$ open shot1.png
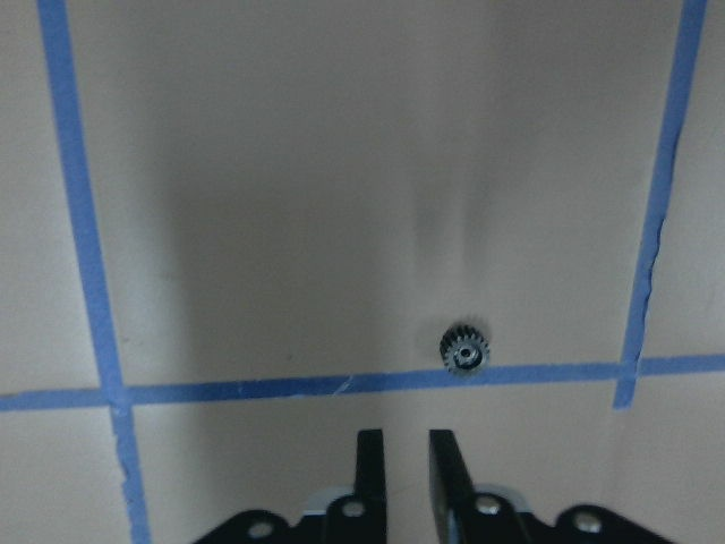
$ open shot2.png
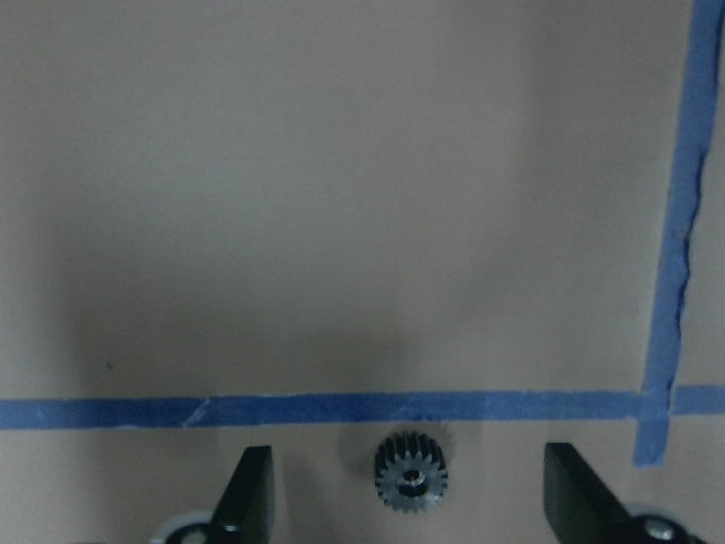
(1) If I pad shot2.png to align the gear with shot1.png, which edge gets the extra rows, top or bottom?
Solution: bottom
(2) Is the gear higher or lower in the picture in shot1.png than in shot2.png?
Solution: higher
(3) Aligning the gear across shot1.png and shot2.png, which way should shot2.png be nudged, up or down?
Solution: up
